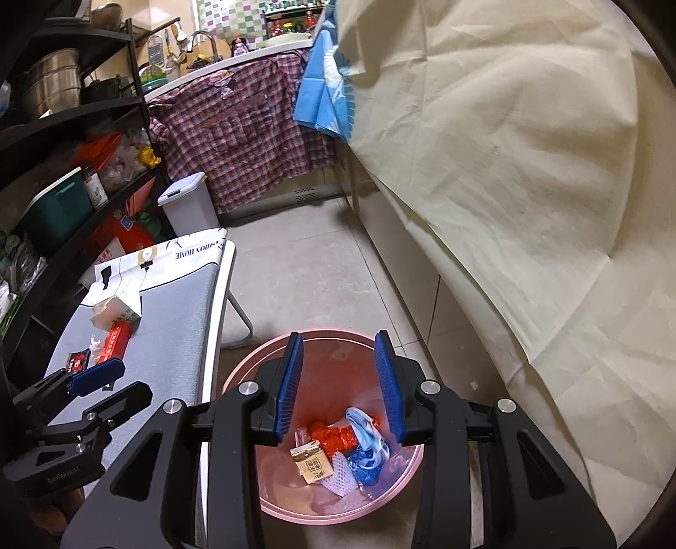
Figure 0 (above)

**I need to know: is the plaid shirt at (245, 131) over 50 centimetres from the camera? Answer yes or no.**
yes

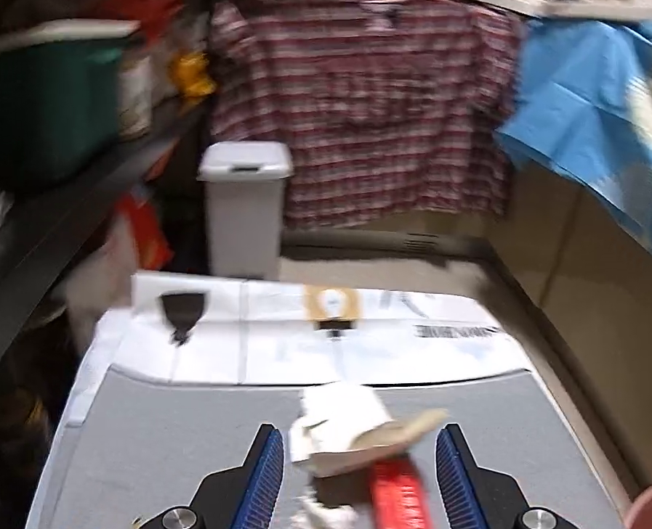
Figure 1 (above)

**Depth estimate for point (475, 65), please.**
104.3 centimetres

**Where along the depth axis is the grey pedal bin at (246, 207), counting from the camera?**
97.6 centimetres

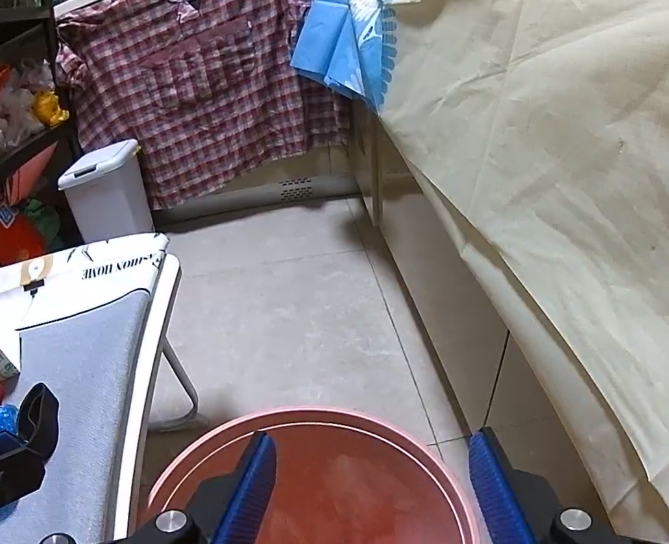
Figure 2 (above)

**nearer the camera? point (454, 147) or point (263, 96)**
point (454, 147)

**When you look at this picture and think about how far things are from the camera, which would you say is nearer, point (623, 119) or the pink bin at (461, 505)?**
point (623, 119)

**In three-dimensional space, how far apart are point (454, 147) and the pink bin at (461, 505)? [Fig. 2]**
25.2 centimetres

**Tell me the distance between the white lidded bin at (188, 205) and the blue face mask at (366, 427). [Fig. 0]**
102.8 centimetres

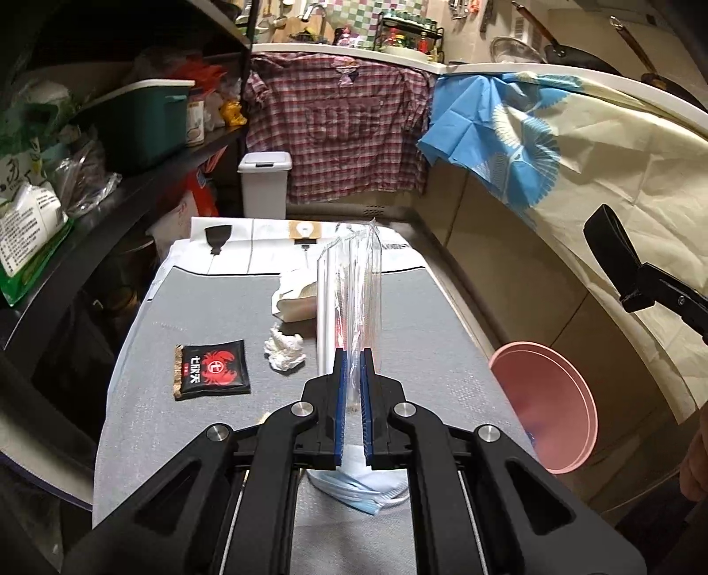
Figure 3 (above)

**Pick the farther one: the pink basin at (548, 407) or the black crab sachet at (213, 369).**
the pink basin

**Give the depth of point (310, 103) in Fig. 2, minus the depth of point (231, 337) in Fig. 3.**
81.5 centimetres

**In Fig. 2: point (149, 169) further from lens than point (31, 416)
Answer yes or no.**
yes

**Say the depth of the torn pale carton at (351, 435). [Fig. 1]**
29.0 centimetres

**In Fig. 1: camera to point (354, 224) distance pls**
124.0 centimetres

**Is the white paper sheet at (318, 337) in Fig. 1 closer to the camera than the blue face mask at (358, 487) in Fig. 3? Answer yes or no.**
no

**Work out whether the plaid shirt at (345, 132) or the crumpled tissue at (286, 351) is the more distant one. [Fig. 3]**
the plaid shirt

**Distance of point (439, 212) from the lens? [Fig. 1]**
129.5 centimetres

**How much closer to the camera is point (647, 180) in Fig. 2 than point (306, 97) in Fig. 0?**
56.3 centimetres

